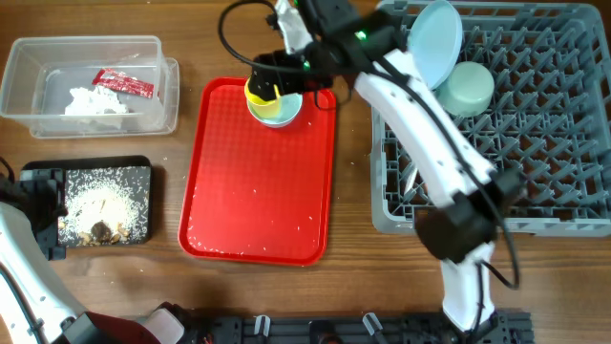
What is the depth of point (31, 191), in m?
0.65
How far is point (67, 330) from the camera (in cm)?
39.0
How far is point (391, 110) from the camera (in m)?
0.49
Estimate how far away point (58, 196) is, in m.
0.65
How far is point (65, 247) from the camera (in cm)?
67.0
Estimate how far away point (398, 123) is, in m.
0.49
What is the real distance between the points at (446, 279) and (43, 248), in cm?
60.2
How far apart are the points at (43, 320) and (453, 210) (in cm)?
41.0
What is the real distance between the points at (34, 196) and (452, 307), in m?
0.63
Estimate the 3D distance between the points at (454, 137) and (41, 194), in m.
0.59
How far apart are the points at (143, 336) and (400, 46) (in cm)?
42.2
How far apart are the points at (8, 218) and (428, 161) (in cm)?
45.6
